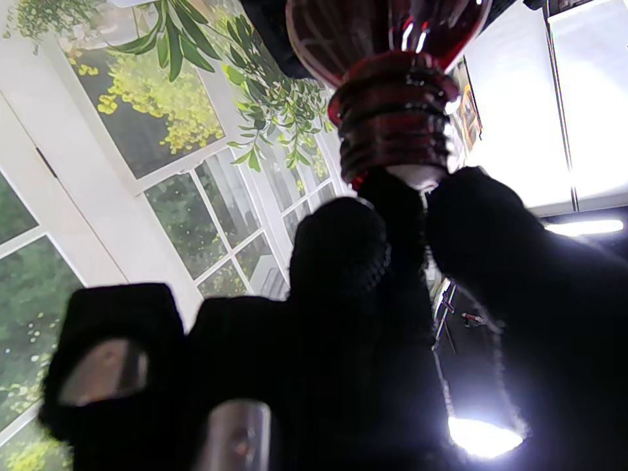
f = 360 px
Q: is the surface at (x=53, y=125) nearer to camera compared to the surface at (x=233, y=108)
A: Yes.
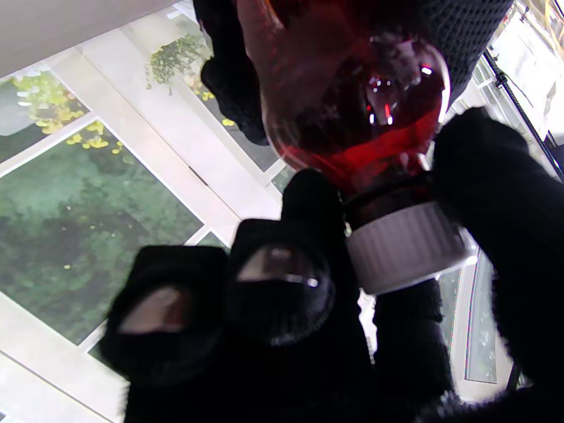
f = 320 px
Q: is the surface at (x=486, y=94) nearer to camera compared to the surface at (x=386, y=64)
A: No.
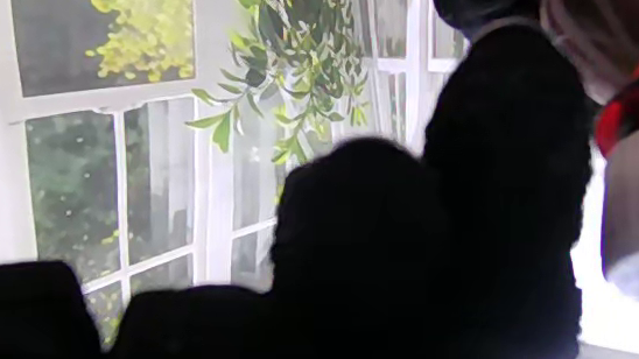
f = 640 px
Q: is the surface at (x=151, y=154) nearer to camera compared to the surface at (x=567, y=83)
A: No.
